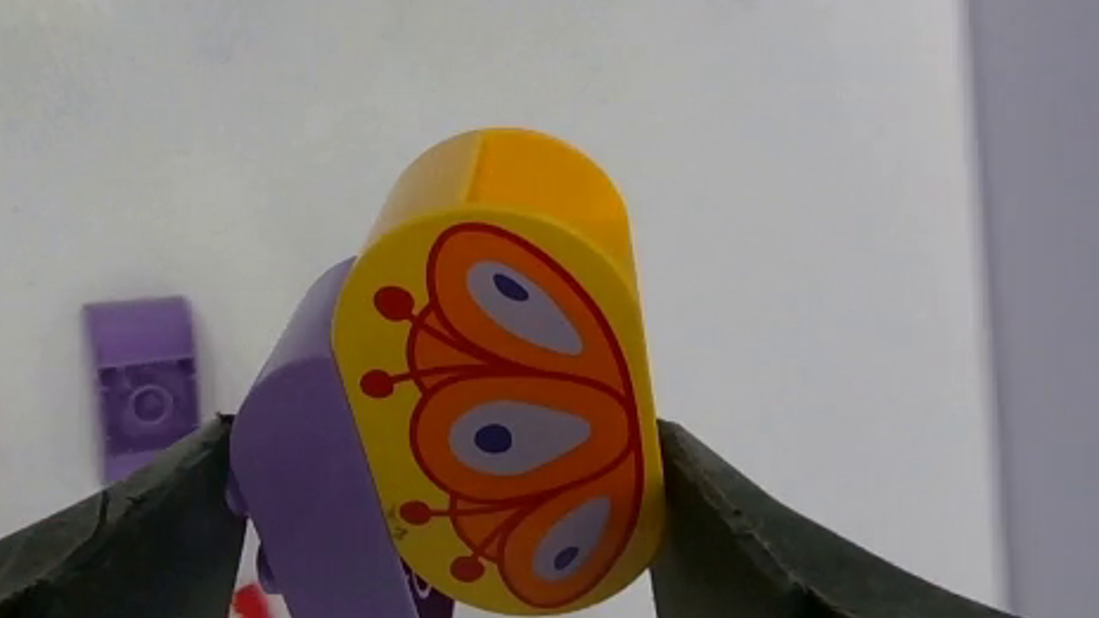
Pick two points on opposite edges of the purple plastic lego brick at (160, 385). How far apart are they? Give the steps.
Real size ≈ 2.9 cm
Opposite edges: (98, 393), (194, 381)
Size in the image = √((194 - 98)² + (393 - 381)²) = 97 px
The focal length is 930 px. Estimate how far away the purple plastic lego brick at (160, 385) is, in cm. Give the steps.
Depth = focal length × real size / size in the image = 930 × 2.9 / 97 = 27.8 cm
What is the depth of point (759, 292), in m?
0.43
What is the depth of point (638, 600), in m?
0.43
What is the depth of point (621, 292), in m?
0.11
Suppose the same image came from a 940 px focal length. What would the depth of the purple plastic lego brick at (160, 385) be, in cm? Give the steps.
Depth = focal length × real size / size in the image = 940 × 2.9 / 97 = 28.1 cm
